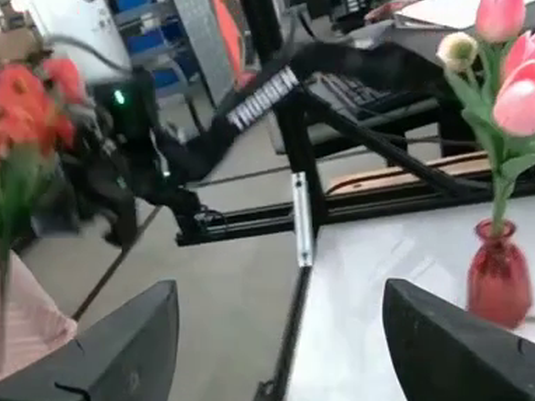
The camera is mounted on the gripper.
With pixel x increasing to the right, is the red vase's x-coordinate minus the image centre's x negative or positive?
positive
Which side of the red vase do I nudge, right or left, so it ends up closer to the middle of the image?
right
